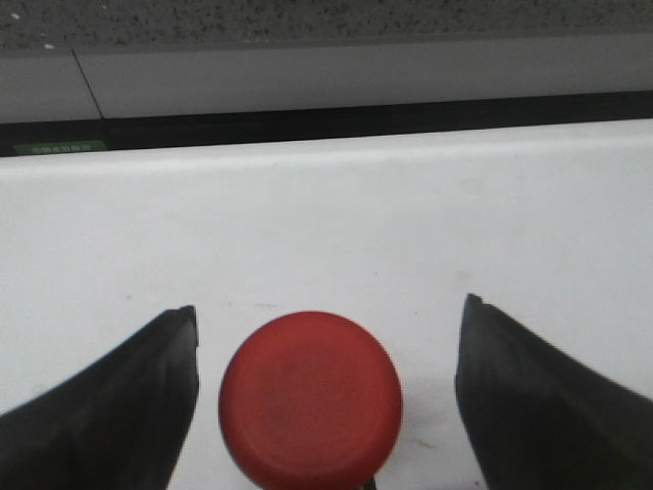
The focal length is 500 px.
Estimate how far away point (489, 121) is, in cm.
26.8
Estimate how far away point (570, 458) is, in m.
0.076
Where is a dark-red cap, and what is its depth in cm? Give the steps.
Location: (309, 403)
Edge pixels: (219, 400), (401, 400)
Span in the image = 401 − 219 = 182 px
True span ≈ 3.8 cm
Distance from the camera = focal length × true span / span in the image = 500 × 3.8 / 182 = 10.4 cm
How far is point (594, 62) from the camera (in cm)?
24.7
